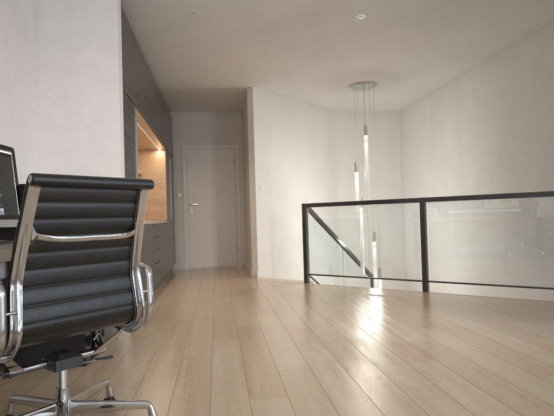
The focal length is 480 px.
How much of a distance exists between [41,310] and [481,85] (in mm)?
5926

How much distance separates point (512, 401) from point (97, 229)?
1.88 meters

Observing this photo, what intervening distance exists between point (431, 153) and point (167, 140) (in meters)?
4.12

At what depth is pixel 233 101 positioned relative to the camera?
25.0 feet

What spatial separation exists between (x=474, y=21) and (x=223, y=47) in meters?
2.57

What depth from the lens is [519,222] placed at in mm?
4556

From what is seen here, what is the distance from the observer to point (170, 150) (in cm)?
774

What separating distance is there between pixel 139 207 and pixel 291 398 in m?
1.12

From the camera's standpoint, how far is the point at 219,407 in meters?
2.13

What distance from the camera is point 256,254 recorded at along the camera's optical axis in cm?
679

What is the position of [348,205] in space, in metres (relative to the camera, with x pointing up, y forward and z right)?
(0.03, 5.66, 0.85)

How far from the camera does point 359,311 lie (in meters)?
4.15

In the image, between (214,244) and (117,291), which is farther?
(214,244)

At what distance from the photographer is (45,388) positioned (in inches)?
96.0

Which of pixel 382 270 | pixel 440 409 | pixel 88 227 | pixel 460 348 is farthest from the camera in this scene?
pixel 382 270

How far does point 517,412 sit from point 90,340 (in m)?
1.79

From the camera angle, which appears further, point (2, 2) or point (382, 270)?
point (382, 270)

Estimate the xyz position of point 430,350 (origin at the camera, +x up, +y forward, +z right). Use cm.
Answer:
(-86, 292, 93)

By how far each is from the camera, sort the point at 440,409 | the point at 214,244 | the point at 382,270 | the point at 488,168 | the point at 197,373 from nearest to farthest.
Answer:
1. the point at 440,409
2. the point at 197,373
3. the point at 382,270
4. the point at 488,168
5. the point at 214,244

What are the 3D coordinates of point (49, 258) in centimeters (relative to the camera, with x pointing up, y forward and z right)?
(-17, 162, -77)

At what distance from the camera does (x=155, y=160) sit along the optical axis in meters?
6.99

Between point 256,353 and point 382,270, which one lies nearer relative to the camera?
point 256,353

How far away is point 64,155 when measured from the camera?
363 cm
